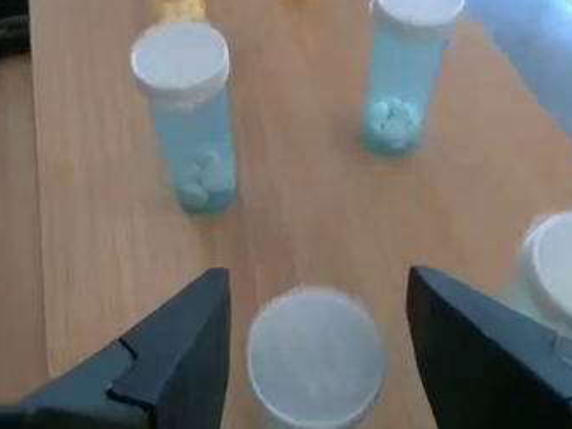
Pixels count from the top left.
<question>From where this photo was taken, how far away is the pale blue-green bottle?</question>
<answer>Approx. 0.097 meters.</answer>
<question>Gripper needs to face the pale blue-green bottle. What's the shift across and up/down?</question>
<answer>Left: 0.004 meters / down: 0.008 meters.</answer>
